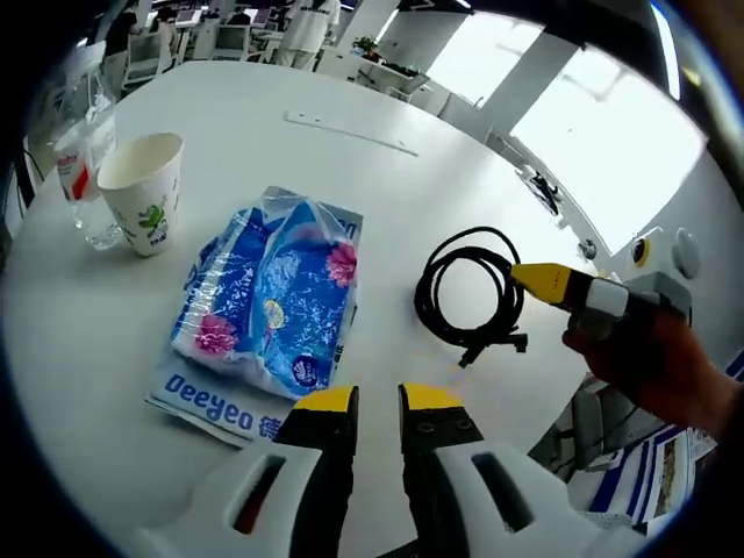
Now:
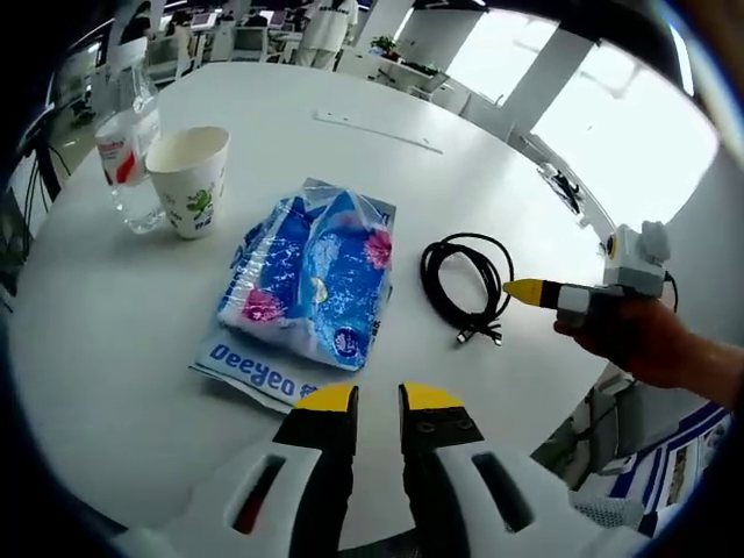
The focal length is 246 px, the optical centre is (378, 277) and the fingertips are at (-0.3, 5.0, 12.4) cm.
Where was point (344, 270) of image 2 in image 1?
[304, 289]
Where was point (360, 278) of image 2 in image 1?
[322, 298]
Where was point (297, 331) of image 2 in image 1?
[248, 366]
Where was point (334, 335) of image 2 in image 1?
[292, 363]
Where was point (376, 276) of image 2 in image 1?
[339, 294]
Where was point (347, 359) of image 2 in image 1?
[306, 390]
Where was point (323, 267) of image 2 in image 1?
[280, 288]
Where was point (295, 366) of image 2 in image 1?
[253, 397]
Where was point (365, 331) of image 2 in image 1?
[326, 358]
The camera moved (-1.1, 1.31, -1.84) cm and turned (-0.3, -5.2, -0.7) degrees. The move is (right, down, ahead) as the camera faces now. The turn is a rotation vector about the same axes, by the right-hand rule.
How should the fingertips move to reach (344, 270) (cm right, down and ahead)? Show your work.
In image 1: (304, 289)
Lens distortion: small
Corrected for the turn = (304, 289) rotated by (0.3, 5.2, 0.7) degrees = (328, 287)
Parallax in y = 287 − 270 = 17 px
Pixels from centre = 287 − 277 = 10 px
Depth = (focal length × move down − pixels from centre × move ahead) / parallax = (246 × 1.31 − 10 × (-1.84)) / 17 = (322.26 − (-18.4)) / 17 = 340.66 / 17 = 20.0 cm
Right of the camera = (x − centre x) × depth / focal length = (344 − 378) × 20.0 / 246 = -2.8 cm
Down from the camera = (y − centre y) × depth / focal length = (270 − 277) × 20.0 / 246 = -0.6 cm
From the fingertips = (right, down, depth) − fingertips = (-2.8, -0.6, 20.0) − (-0.3, 5.0, 12.4) = (-2.5, -5.6, 7.6) cm
Would the fingertips close on that exact spot? no
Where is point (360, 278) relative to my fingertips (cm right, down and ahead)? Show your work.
In image 1: (322, 298)
Lens distortion: small
Corrected for the turn = (322, 298) rotated by (0.3, 5.2, 0.7) degrees = (345, 296)
Parallax in y = 296 − 278 = 18 px
Pixels from centre = 296 − 277 = 19 px
Depth = (focal length × move down − pixels from centre × move ahead) / parallax = (246 × 1.31 − 19 × (-1.84)) / 18 = (322.26 − (-34.96)) / 18 = 357.22 / 18 = 19.8 cm
Right of the camera = (x − centre x) × depth / focal length = (360 − 378) × 19.8 / 246 = -1.4 cm
Down from the camera = (y − centre y) × depth / focal length = (278 − 277) × 19.8 / 246 = 0.1 cm
From the fingertips = (right, down, depth) − fingertips = (-1.4, 0.1, 19.8) − (-0.3, 5.0, 12.4) = (-1.1, -4.9, 7.4) cm
Would the fingertips close on that exact spot? no
